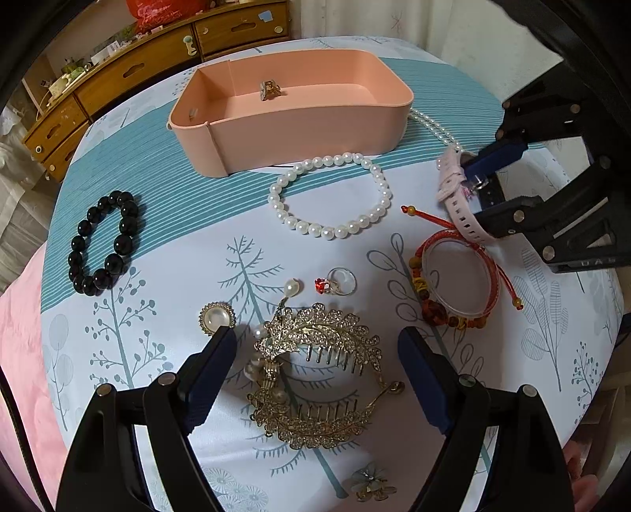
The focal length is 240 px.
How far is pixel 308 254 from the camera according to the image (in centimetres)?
13.6

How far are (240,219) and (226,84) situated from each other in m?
0.169

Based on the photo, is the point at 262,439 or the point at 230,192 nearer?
the point at 262,439

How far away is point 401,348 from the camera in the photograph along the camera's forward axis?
10.4 cm

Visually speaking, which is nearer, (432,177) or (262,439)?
(262,439)

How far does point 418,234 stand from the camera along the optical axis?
140 millimetres

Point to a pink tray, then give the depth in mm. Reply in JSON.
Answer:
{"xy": [316, 130], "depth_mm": 137}

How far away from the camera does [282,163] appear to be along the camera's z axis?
0.161m

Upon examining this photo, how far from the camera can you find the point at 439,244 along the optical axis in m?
0.138

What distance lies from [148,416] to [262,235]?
0.371 feet

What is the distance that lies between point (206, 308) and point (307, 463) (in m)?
0.101

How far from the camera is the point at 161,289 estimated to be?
0.129 metres

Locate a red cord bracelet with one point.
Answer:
(458,276)

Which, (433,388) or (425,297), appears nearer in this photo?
(433,388)

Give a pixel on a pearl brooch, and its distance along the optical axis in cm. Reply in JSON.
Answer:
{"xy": [217, 318], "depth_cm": 12.3}

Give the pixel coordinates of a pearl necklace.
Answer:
(434, 126)

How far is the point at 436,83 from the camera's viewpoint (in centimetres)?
22.8

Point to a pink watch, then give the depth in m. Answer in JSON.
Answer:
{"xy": [460, 193], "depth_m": 0.122}

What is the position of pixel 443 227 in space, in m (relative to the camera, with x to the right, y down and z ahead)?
(0.085, -0.027, 0.142)

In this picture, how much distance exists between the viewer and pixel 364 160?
0.154m

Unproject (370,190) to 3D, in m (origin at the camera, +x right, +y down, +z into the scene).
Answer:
(0.037, -0.051, 0.152)

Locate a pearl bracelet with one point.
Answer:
[331,197]

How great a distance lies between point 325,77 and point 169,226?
212mm
